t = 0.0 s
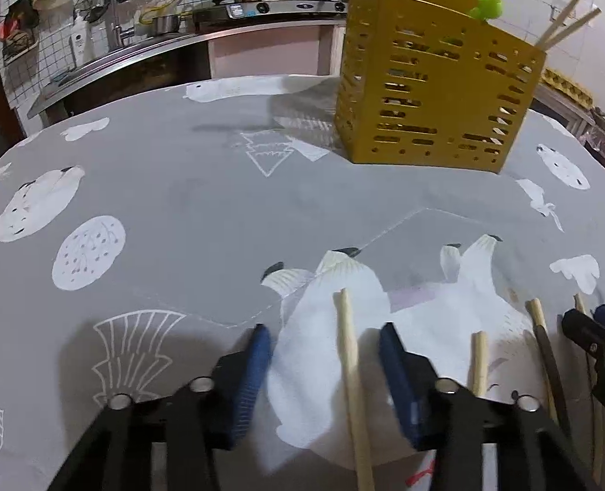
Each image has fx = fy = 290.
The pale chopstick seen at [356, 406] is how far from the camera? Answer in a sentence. The scene depth at the pale chopstick seen at [356, 406] is 101 millimeters.
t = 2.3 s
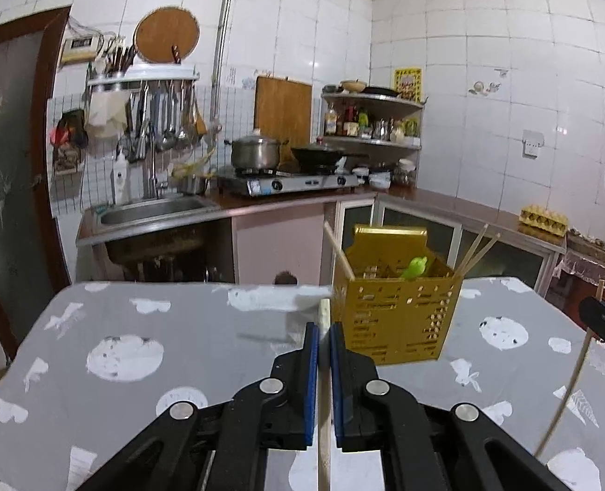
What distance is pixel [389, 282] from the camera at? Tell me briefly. Looking through the camera, pixel [389, 282] is about 302 millimeters away.
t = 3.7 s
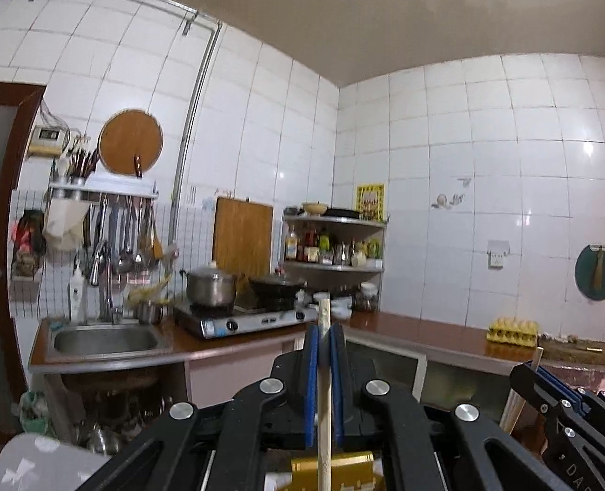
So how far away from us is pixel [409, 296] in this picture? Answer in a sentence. From the viewpoint of this photo, pixel [409, 296] is 1880 millimeters away.
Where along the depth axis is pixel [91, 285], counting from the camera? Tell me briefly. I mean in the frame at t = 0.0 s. The camera sees pixel [91, 285] at a depth of 131 millimeters.
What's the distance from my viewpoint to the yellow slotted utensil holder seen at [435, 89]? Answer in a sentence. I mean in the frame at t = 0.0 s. Looking through the camera, the yellow slotted utensil holder seen at [435, 89] is about 162 millimeters away.
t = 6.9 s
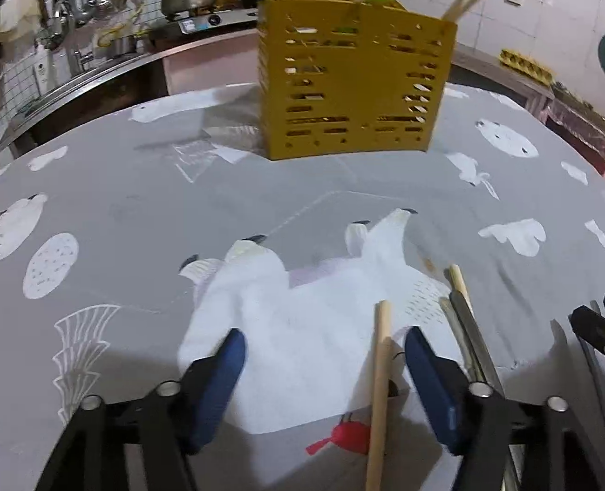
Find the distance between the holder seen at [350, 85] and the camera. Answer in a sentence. From the lens, the holder seen at [350, 85] is about 190 millimeters away.
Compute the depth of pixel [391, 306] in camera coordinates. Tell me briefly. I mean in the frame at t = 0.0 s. The camera sees pixel [391, 306] at a depth of 132 millimeters.
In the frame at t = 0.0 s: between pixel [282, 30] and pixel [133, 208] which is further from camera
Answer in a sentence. As for pixel [282, 30] and pixel [133, 208], the farther away is pixel [282, 30].
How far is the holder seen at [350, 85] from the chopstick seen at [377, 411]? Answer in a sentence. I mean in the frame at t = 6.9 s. The real-world distance between the holder seen at [350, 85] and the chopstick seen at [377, 411] is approximately 208 millimeters.
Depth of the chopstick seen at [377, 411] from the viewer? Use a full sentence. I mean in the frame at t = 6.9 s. The camera's distance to the chopstick seen at [377, 411] comes out to 103 millimeters.
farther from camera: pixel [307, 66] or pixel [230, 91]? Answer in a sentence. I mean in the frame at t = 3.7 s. Looking at pixel [307, 66] and pixel [230, 91], the one further back is pixel [307, 66].
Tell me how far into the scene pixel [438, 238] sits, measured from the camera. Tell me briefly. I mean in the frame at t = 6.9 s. The distance from the camera to pixel [438, 238] is 170 millimeters.
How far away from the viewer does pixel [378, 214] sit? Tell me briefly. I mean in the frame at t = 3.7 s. The distance between the lens and pixel [378, 214] is 2107 millimeters.
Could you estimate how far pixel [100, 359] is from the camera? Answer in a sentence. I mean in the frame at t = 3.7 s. From where the picture was taken, pixel [100, 359] is about 726 millimeters away.
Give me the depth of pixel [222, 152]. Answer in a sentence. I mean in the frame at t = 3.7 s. Relative to the camera, pixel [222, 152] sits at a depth of 1666 millimeters.
